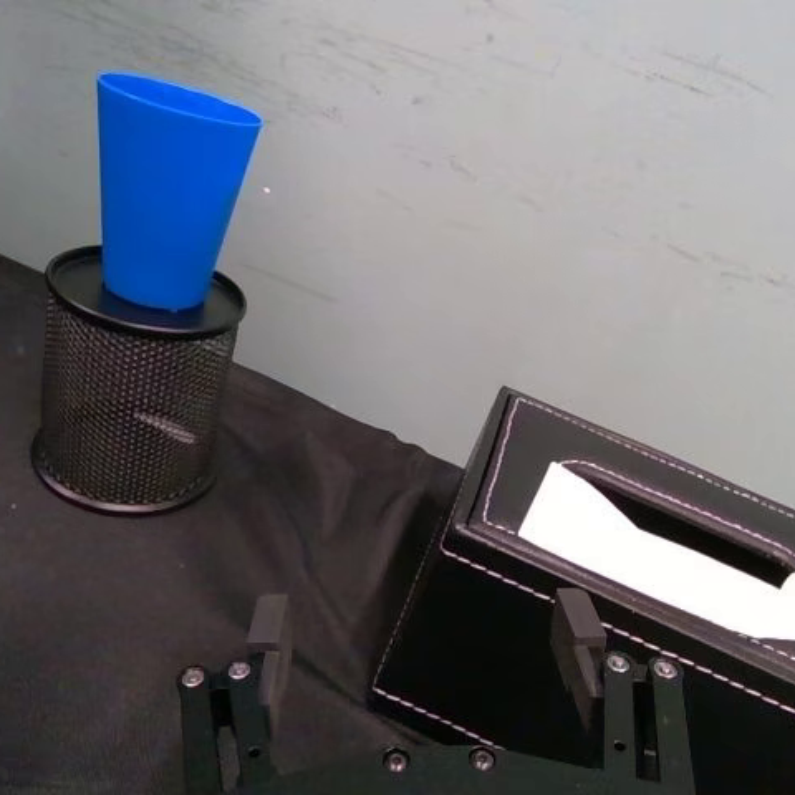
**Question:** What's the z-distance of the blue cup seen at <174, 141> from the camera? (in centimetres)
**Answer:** 23.2 centimetres from the camera.

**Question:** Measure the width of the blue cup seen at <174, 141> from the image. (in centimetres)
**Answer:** 5.0 centimetres, roughly.

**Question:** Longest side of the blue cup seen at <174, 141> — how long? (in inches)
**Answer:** It comes to about 3.7 inches.

